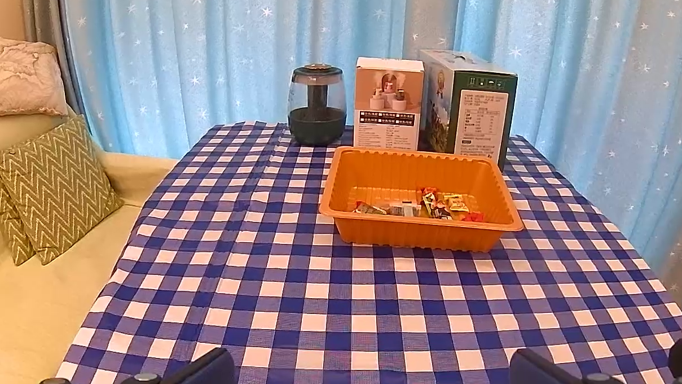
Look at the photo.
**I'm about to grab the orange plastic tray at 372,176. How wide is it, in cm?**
about 27.9cm

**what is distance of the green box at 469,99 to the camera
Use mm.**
about 729mm

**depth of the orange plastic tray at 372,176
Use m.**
about 0.724m

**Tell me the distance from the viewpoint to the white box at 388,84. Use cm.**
about 79.1cm

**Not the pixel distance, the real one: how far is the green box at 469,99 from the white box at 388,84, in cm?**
about 16.8cm

